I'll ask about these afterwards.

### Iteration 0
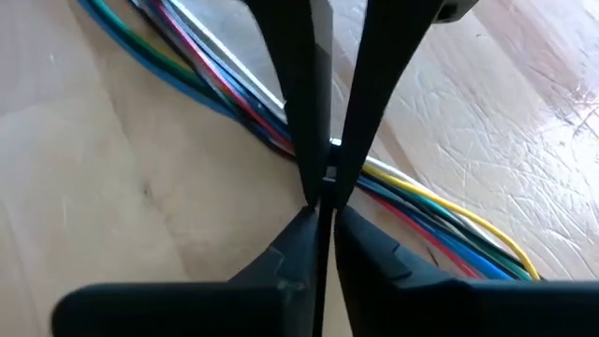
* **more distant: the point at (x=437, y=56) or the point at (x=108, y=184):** The point at (x=437, y=56)
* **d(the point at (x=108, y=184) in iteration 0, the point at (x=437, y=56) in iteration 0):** 155 mm

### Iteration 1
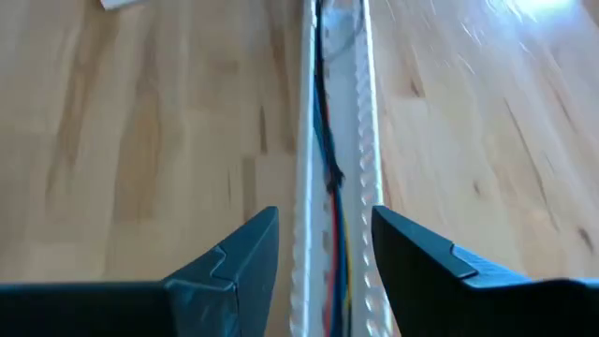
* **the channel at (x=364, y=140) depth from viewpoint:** 260 mm
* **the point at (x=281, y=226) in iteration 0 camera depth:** 113 mm
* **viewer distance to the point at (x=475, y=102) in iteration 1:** 298 mm
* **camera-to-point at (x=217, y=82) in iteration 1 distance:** 259 mm
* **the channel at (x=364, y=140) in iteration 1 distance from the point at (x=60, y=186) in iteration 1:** 229 mm
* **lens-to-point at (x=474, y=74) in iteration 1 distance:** 311 mm
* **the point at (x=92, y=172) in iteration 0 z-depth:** 110 mm
